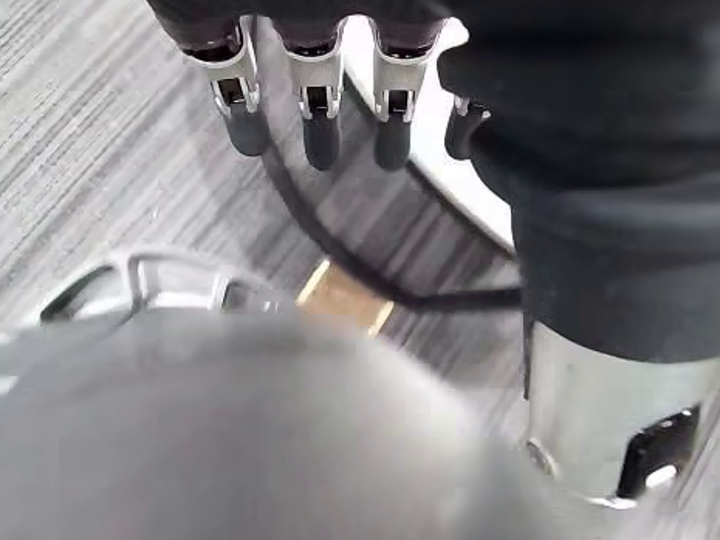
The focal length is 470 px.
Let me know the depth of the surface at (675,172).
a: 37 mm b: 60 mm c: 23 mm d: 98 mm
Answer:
b: 60 mm
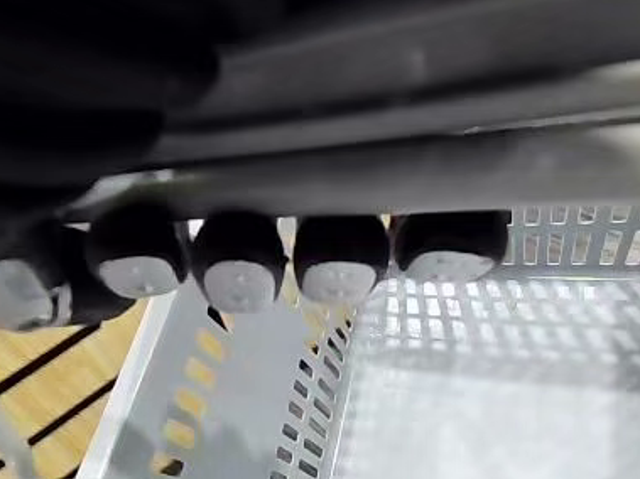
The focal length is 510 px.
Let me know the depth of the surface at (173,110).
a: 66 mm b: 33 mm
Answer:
a: 66 mm
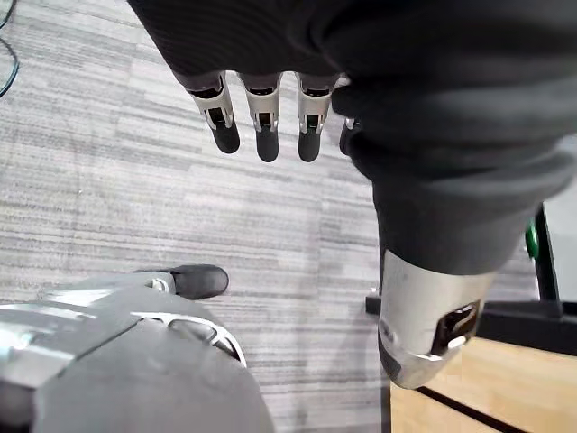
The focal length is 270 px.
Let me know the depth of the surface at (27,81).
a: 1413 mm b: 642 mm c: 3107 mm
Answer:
b: 642 mm
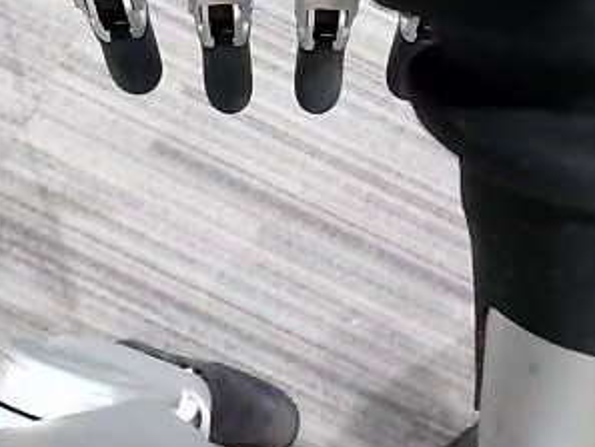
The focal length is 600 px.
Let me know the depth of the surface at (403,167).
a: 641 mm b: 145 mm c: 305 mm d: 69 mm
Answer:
a: 641 mm
